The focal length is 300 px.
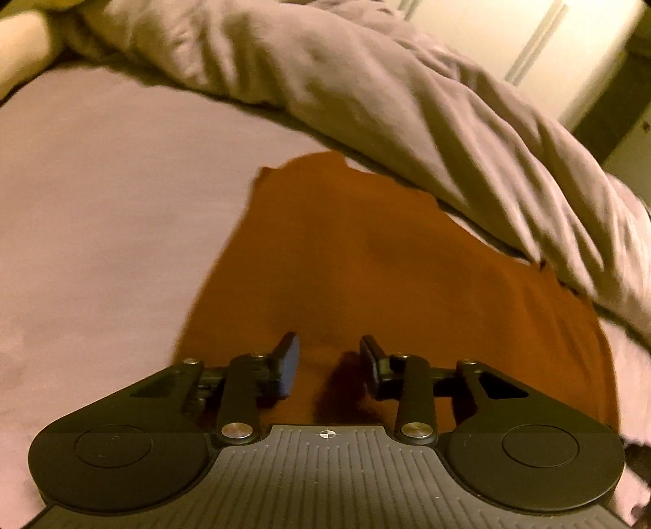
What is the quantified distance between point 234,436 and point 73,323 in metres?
0.156

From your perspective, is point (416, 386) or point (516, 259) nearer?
point (416, 386)

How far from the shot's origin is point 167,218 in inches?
7.92

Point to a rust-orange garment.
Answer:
(365,261)

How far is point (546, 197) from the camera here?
0.969 ft

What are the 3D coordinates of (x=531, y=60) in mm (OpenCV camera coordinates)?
(1305, -1339, 1266)

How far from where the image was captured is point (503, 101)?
312 millimetres

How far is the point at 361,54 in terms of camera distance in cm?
27.2

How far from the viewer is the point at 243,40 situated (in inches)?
10.50

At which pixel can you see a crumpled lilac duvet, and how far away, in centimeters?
(407, 102), 28.3 centimeters

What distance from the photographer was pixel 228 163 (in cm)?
25.4

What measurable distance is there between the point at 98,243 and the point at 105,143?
0.127 metres

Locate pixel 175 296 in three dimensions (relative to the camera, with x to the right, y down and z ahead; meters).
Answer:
(-0.096, 0.018, 0.173)

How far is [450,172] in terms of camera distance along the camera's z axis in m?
0.301

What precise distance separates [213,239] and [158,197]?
63mm

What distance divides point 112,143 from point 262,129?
0.162 m

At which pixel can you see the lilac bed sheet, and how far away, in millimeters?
(101, 182), 194 millimeters

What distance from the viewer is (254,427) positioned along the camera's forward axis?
61 mm

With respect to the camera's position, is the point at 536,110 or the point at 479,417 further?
the point at 536,110
